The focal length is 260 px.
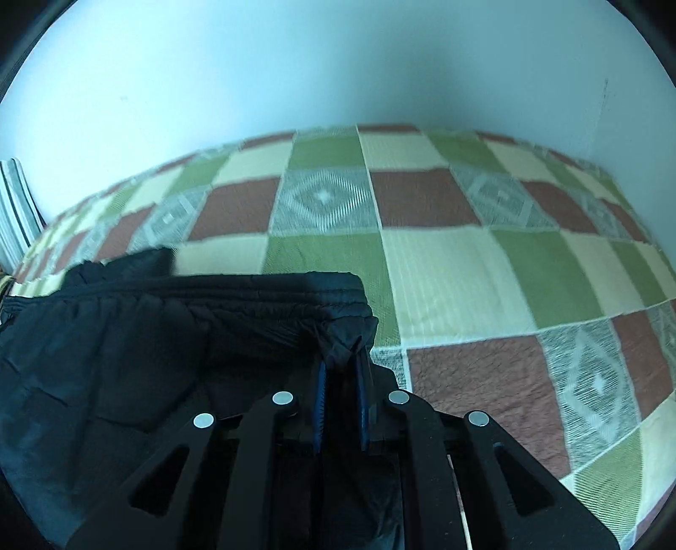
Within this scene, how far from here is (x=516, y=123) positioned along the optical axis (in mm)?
353

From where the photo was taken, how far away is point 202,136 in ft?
1.32

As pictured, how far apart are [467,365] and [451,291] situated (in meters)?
0.05

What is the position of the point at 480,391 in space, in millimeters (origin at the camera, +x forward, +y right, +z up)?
(123, 75, -59)

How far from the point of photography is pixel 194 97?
339 millimetres

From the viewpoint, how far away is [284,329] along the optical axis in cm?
12.4

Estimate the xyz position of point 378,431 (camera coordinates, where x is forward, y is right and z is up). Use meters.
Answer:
(0.066, 0.009, -0.042)

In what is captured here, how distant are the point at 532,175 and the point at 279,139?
0.40 m

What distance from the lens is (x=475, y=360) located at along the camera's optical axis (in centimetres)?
13.5

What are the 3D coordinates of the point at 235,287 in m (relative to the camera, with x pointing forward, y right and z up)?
(0.139, -0.063, -0.002)

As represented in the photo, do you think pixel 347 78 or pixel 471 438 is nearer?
pixel 471 438

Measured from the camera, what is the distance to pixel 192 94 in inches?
13.09

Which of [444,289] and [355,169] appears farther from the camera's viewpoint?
[355,169]

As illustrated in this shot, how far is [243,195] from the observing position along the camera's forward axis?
26.7 cm

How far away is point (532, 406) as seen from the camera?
0.11 metres

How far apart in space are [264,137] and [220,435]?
0.47 meters

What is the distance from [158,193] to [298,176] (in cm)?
24.7

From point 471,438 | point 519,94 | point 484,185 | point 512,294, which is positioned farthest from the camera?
point 519,94

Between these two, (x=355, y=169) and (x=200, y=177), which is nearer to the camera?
(x=355, y=169)

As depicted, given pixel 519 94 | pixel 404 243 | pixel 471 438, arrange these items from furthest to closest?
pixel 519 94
pixel 404 243
pixel 471 438

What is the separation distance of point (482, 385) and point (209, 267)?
0.711 ft

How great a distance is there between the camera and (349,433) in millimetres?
97

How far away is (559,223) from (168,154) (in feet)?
2.28
